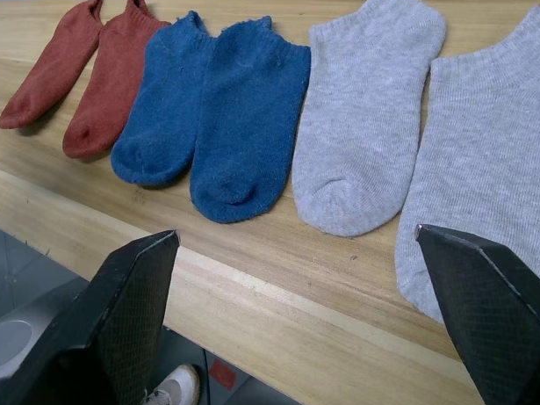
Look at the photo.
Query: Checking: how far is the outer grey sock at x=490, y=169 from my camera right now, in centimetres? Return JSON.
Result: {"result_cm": 18.4}
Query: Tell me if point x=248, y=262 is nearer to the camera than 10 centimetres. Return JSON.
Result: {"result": false}
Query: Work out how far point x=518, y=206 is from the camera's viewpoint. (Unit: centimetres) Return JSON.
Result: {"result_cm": 17.2}
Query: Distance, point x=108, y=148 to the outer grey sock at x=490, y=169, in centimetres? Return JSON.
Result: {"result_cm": 30.9}
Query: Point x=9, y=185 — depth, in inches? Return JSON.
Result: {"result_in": 14.8}
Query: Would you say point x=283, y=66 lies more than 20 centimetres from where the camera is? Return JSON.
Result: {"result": true}
